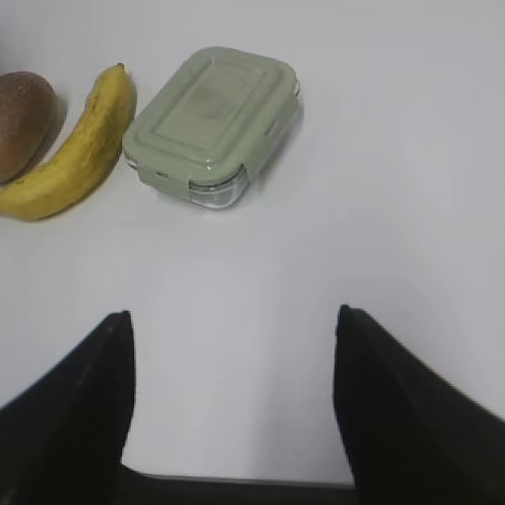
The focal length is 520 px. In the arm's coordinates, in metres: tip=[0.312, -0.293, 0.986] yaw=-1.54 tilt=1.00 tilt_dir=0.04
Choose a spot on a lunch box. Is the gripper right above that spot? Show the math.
Lunch box: at (211, 107)
Going straight down, the gripper lands at: (239, 487)
Gap right in the image ≈ -0.014 m
Gap up in the image ≈ 0.260 m
Image right, in the arm's axes = (cos(yaw), sin(yaw)) = (cos(-1.54), sin(-1.54)) = (0.031, -1.000)
Image up, in the arm's axes = (-sin(yaw), cos(yaw)) = (1.000, 0.031)
Move = gap right × image right + gap up × image up = -0.014 × (0.031, -1.000) + 0.260 × (1.000, 0.031) = (0.260, 0.022) m
Goal = tip + move = (0.312, -0.293) + (0.260, 0.022) = (0.572, -0.271) m
Length of the move = √(0.260² + 0.022²) = 0.261 m
Lined up (within 0.02 m)? 0.261 ≥ 0.02, so no
